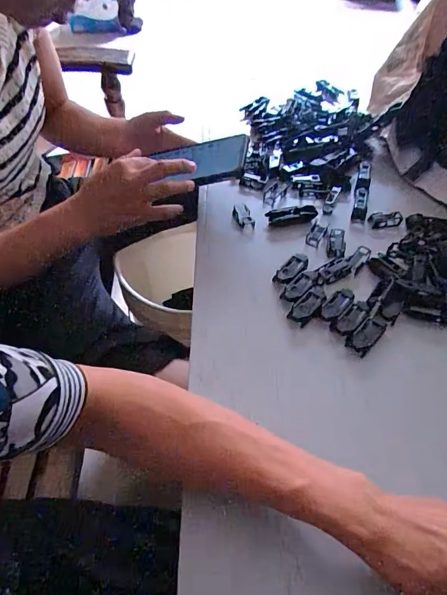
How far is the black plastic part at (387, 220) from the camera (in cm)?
51.6
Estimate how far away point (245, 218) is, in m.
0.51
